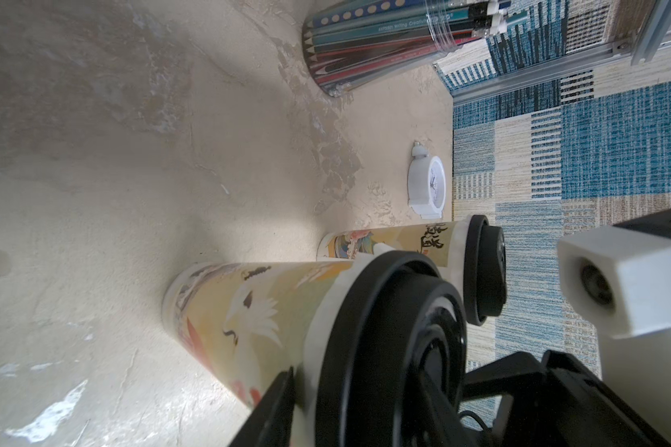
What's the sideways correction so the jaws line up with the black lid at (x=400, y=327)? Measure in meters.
Right by 0.013 meters.
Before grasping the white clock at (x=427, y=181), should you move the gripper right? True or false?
True.
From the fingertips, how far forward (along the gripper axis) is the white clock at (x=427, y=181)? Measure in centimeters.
41.1 centimeters.
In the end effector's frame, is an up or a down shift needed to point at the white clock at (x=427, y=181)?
Down.
